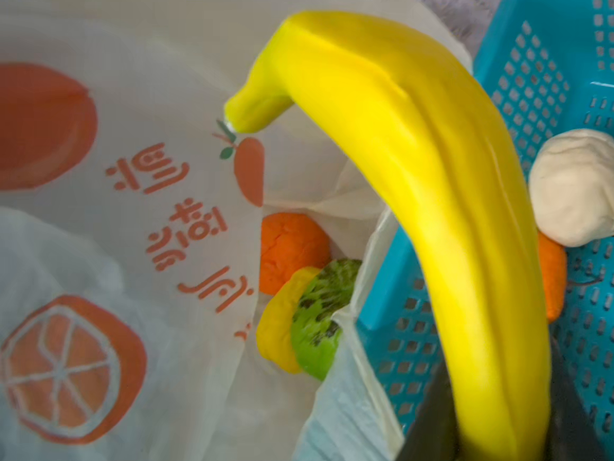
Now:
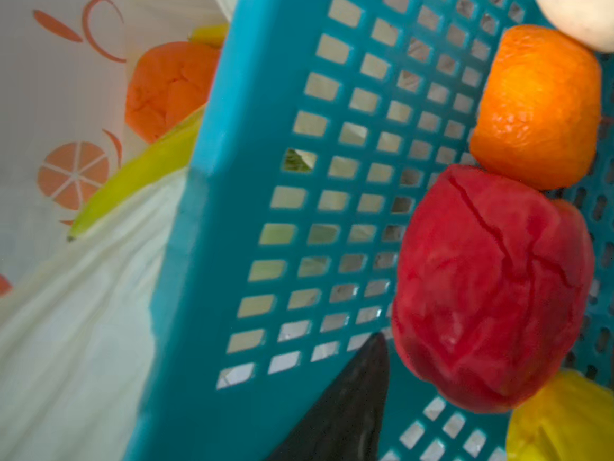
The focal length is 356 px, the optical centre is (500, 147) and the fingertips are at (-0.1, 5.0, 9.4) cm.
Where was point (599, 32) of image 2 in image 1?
[565, 239]
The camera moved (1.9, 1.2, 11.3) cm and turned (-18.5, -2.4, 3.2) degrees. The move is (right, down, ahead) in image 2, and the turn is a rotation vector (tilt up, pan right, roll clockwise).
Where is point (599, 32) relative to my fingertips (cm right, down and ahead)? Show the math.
Same point in image 1: (565, 239)
Lens distortion: small, but non-square pixels can throw off triangulation
Depth by eye ≈ 11.1 cm
Right of the camera ≈ 3.1 cm
Down from the camera ≈ -3.4 cm
Offset = (right, down, depth) - fingertips = (3.1, -3.4, 11.1) - (-0.1, 5.0, 9.4) = (3.2, -8.4, 1.7) cm
Would the fingertips close on that exact spot? no
